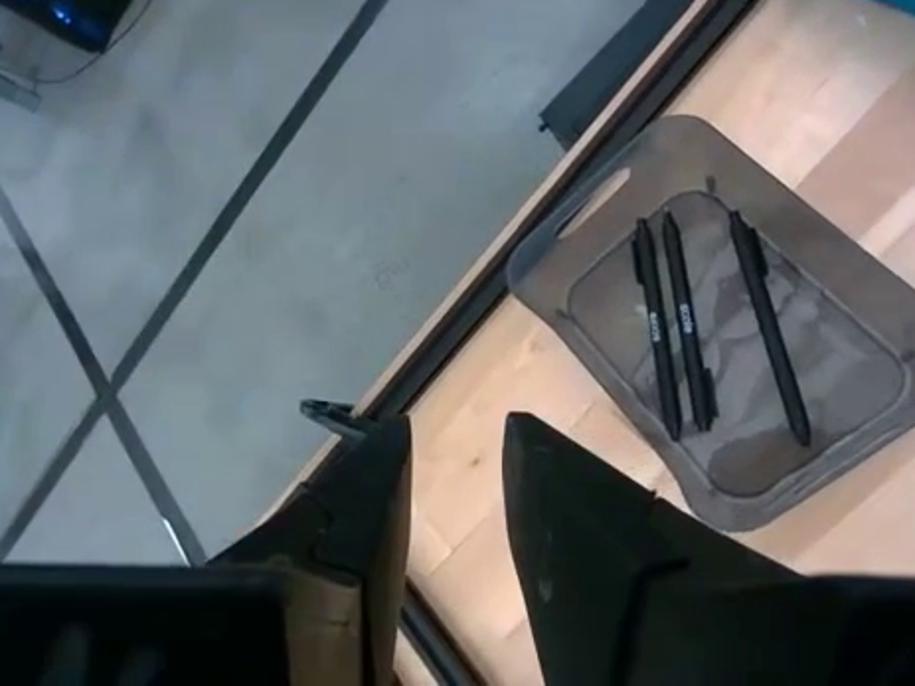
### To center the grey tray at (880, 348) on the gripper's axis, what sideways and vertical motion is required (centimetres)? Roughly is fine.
right: 26 centimetres; down: 7 centimetres

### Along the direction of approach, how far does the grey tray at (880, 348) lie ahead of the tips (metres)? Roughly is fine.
0.23 metres

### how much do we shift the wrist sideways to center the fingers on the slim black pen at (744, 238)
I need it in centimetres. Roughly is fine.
right: 20 centimetres

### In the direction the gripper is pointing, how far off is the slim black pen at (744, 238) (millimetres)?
296 millimetres

